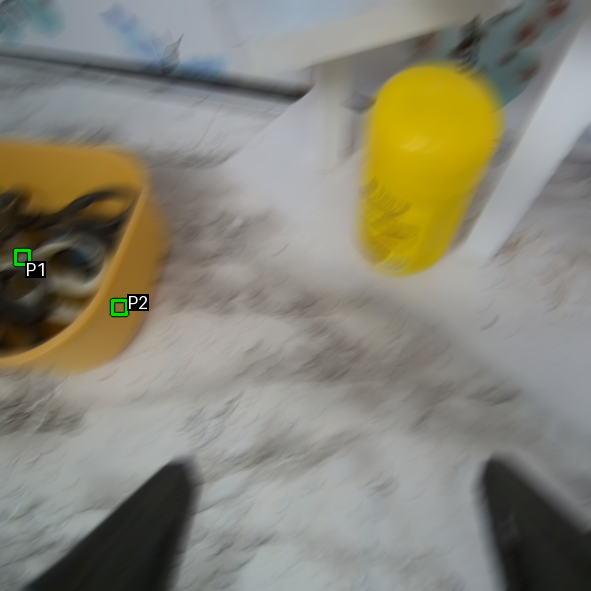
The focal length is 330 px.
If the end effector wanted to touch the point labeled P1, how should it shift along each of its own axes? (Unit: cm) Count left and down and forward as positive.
(22, 0, 16)
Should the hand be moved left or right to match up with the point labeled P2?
left
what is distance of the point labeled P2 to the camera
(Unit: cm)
22
